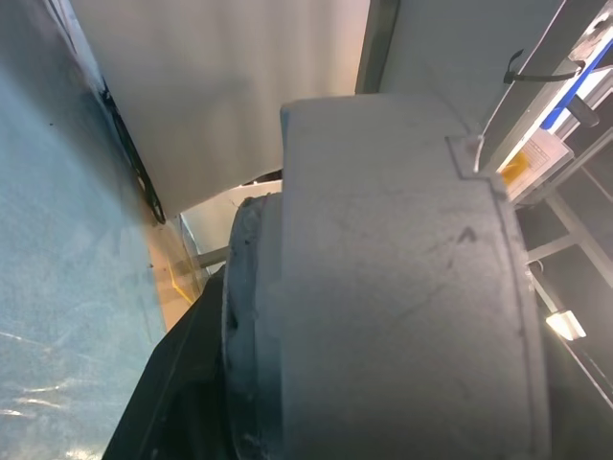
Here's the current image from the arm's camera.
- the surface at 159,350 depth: 68 mm
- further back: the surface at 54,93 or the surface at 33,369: the surface at 54,93
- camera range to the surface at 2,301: 209 mm
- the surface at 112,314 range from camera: 355 mm
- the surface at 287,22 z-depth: 633 mm
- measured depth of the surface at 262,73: 688 mm
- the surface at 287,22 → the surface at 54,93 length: 386 mm
